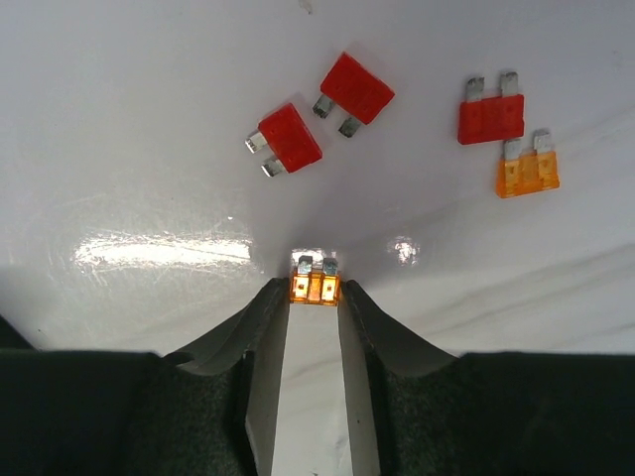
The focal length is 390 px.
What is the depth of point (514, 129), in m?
0.117
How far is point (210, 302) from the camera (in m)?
0.156
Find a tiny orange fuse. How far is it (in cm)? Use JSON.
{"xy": [526, 174], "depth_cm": 12.5}
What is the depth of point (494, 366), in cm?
3.3
